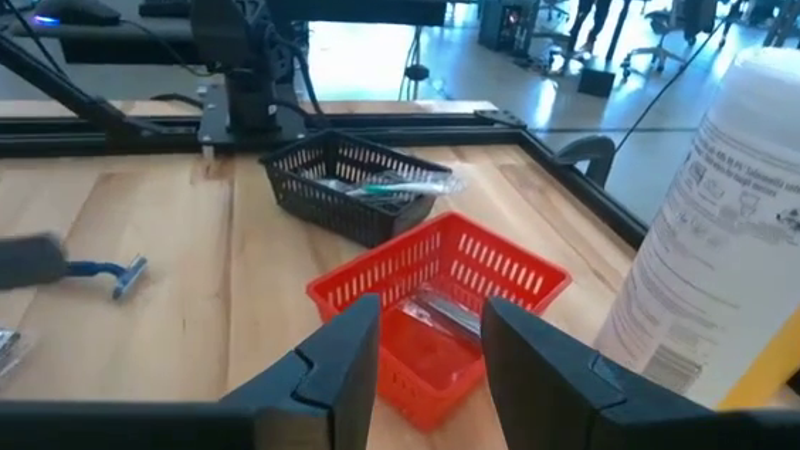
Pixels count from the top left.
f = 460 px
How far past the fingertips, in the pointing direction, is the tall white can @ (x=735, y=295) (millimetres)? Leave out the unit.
117
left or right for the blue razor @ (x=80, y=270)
left
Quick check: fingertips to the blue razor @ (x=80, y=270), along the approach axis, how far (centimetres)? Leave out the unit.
21.6
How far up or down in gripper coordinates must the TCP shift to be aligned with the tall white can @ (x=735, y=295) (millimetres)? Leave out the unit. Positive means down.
60
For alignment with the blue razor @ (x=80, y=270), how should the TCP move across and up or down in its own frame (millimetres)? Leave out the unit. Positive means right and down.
-250, 92
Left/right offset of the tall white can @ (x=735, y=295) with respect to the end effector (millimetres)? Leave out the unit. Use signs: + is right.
168
